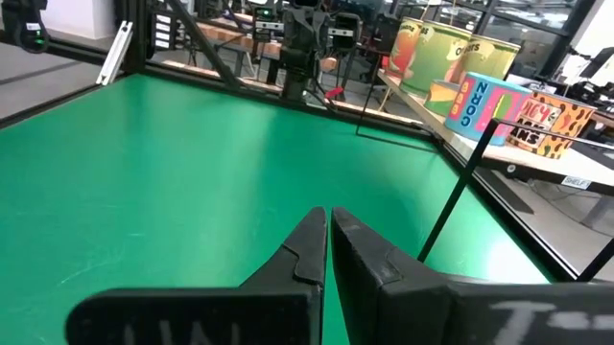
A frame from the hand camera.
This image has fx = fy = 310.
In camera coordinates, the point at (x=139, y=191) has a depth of 0.355 m.
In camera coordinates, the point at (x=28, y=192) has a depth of 0.313 m.
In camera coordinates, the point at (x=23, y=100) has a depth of 0.483 m.
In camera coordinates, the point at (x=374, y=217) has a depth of 0.429 m.
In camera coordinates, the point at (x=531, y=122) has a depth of 0.328 m.
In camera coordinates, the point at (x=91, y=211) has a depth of 0.312 m.
